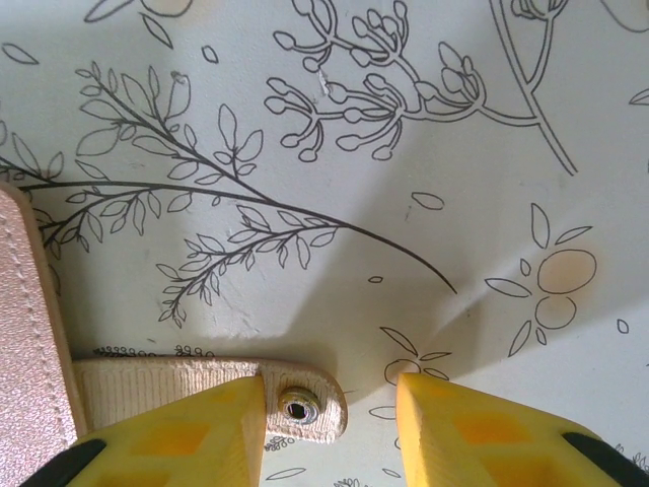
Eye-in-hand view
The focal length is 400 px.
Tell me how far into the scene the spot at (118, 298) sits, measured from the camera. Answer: 8.5 centimetres
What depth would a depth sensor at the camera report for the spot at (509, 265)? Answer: 8.4 centimetres
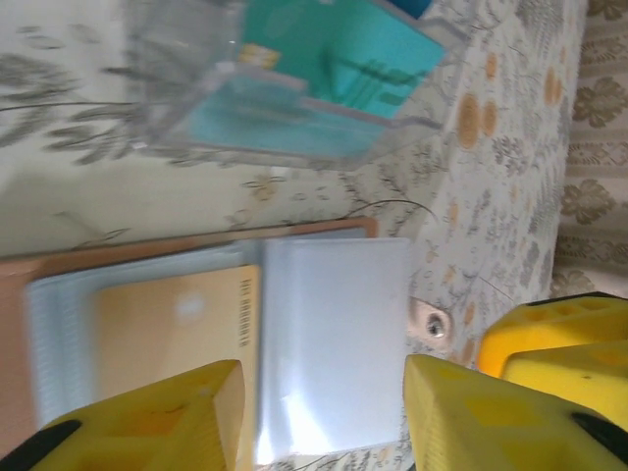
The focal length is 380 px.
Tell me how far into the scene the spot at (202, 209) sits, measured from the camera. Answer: 13.0 centimetres
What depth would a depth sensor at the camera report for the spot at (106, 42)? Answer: 10.2 centimetres
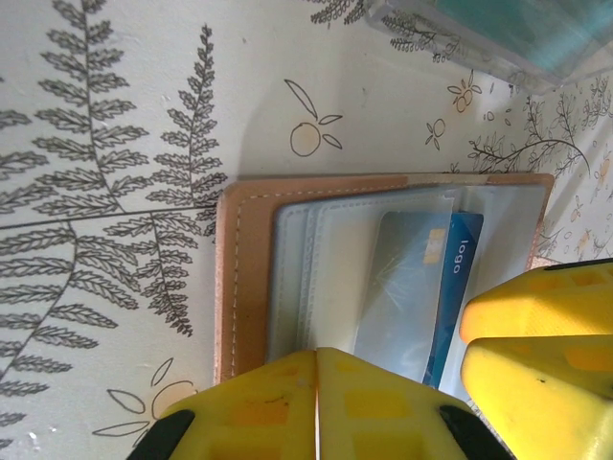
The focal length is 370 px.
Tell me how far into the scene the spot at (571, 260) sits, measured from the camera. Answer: 24.3 centimetres
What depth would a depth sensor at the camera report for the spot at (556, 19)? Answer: 10.4 centimetres
